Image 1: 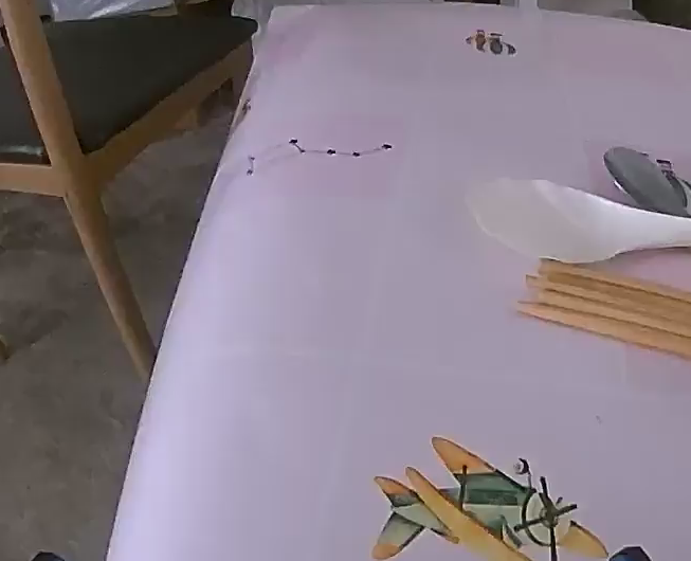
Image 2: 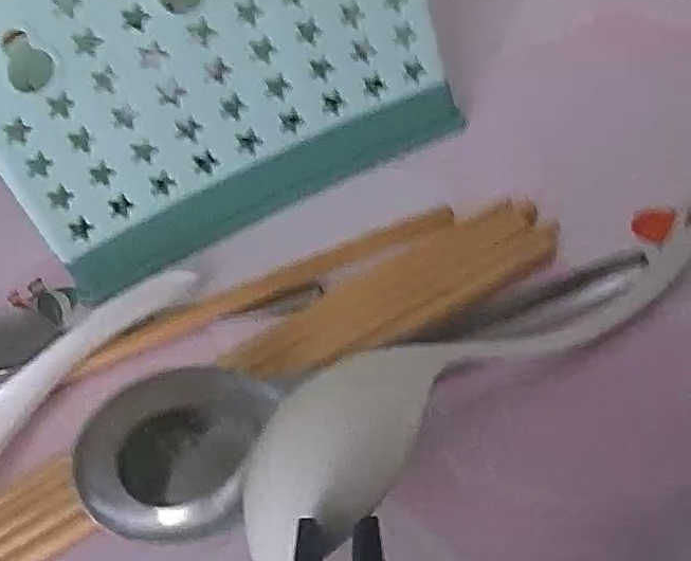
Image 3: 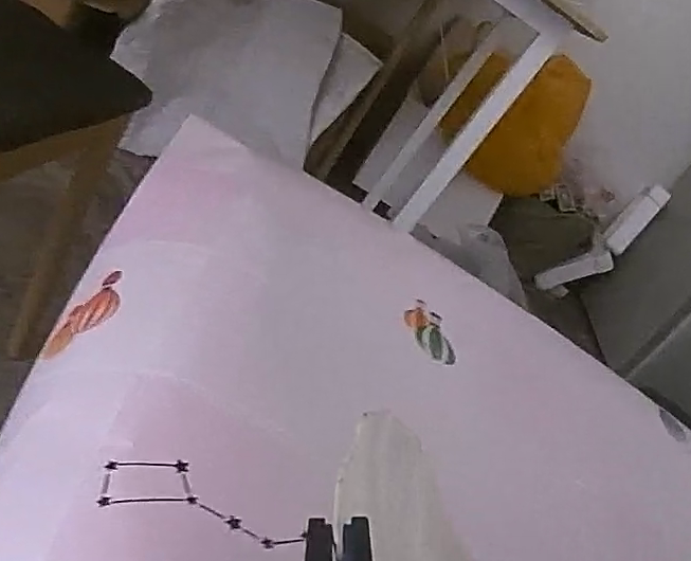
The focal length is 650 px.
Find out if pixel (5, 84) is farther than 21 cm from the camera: Yes
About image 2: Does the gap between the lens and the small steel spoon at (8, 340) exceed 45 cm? No
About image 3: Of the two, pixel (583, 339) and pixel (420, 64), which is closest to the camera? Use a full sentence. From the camera's viewpoint, the closer of pixel (583, 339) and pixel (420, 64) is pixel (420, 64).
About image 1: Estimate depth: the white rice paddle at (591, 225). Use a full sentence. The camera sees the white rice paddle at (591, 225) at a depth of 28.4 cm.
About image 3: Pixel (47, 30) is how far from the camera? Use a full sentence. Measured from the camera, pixel (47, 30) is 58.3 cm away.
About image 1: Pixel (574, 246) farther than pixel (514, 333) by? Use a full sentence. Relative to the camera, pixel (574, 246) is deeper than pixel (514, 333) by 3.9 cm.
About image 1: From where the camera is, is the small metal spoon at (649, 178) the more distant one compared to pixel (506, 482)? Yes
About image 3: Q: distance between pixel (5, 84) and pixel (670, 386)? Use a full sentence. Taking depth into account, pixel (5, 84) and pixel (670, 386) are 195.3 cm apart.
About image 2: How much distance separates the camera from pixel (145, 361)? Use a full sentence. The distance between the lens and pixel (145, 361) is 22.9 cm.
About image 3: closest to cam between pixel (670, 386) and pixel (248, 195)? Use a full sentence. Of pixel (670, 386) and pixel (248, 195), the one in front from the camera's view is pixel (248, 195).
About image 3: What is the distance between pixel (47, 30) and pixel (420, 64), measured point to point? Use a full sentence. The segment joining pixel (47, 30) and pixel (420, 64) has a length of 127.2 cm.
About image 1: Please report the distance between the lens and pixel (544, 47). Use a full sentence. The picture puts pixel (544, 47) at a depth of 47.4 cm.
